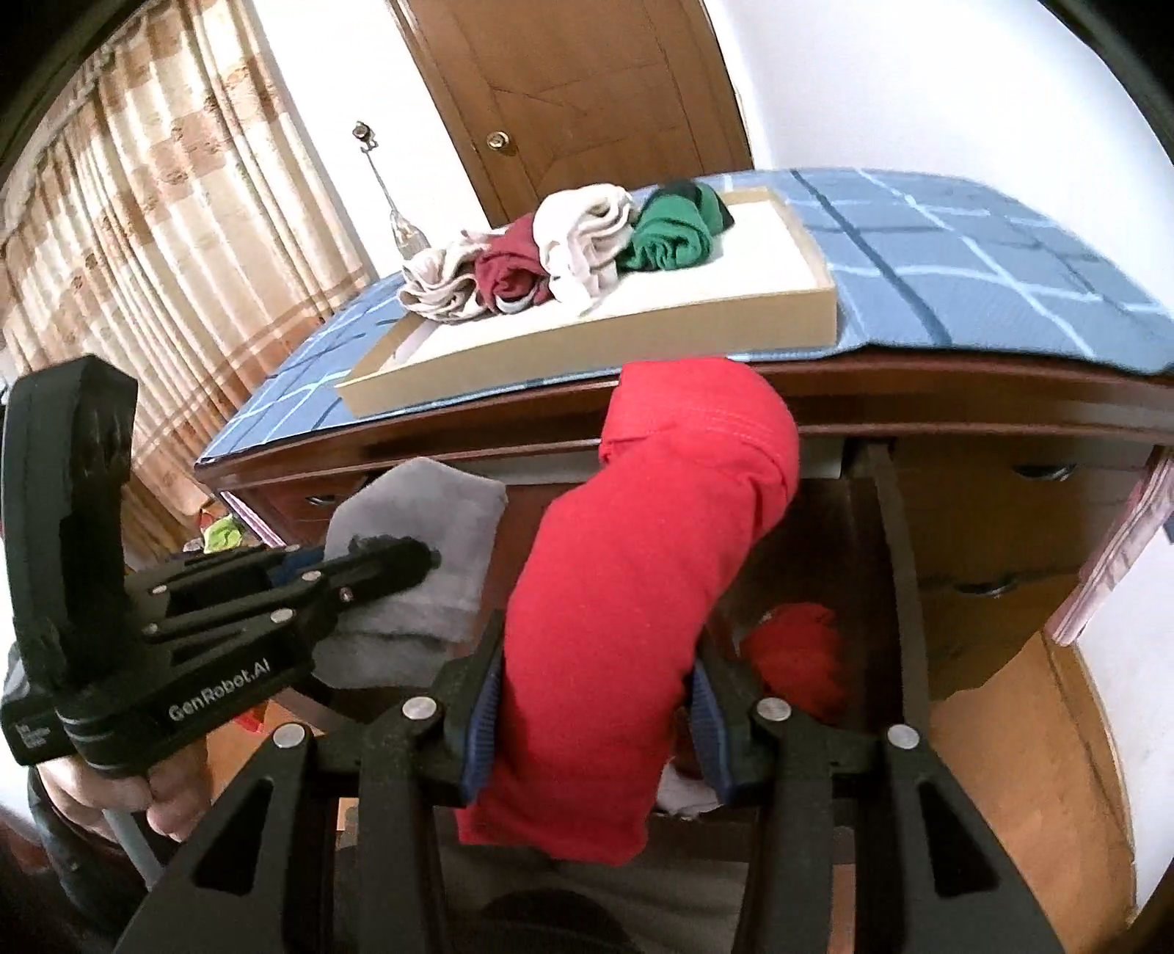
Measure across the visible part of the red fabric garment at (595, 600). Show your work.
Real size ≈ 4.2 cm
Edge pixels: (523, 569), (695, 643)
Size in the image = √((695 - 523)² + (643 - 569)²) = 187 px
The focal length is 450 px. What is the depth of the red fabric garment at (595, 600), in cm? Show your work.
Distance = focal length · real size / size in the image = 450 · 4.2 / 187 = 10.1 cm
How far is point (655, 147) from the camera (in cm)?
109.3
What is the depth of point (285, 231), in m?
0.979
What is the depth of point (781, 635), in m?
0.224
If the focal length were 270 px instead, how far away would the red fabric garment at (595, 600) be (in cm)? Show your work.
Distance = focal length · real size / size in the image = 270 · 4.2 / 187 = 6.1 cm
